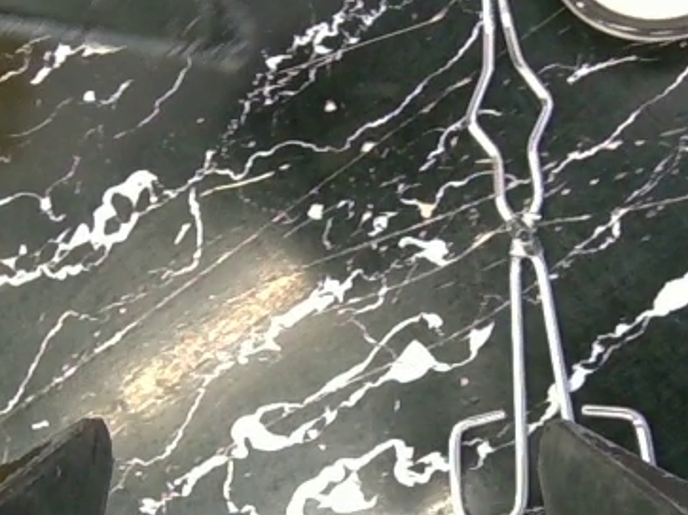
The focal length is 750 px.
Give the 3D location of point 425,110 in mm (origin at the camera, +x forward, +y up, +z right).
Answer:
(331, 63, 35)

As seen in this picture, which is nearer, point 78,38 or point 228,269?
point 78,38

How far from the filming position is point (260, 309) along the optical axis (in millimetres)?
329

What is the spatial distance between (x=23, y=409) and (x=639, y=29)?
31.7 cm

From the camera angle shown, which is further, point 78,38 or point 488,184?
point 488,184

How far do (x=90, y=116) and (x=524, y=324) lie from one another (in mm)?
233

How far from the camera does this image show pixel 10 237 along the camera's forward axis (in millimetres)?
371

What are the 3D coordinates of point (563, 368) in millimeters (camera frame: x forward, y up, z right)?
(290, -44, 86)

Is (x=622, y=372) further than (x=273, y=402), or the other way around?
(x=273, y=402)

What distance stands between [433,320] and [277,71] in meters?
0.138

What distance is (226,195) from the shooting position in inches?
13.62

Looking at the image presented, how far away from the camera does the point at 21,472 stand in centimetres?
10.8

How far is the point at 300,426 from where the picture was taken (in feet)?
1.027

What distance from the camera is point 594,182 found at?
30.6cm

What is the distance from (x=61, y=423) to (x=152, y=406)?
4.8 cm

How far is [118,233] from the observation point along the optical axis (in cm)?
35.6

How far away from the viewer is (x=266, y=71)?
35.5 centimetres

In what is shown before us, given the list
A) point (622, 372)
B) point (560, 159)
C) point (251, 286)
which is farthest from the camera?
point (251, 286)

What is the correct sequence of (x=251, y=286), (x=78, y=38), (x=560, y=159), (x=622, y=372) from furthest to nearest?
(x=251, y=286) → (x=560, y=159) → (x=622, y=372) → (x=78, y=38)

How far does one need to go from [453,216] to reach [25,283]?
0.210m

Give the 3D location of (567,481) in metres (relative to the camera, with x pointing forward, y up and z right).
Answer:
(0.129, -0.040, 0.040)

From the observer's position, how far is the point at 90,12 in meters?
0.200

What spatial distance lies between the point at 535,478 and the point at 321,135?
17.4 cm
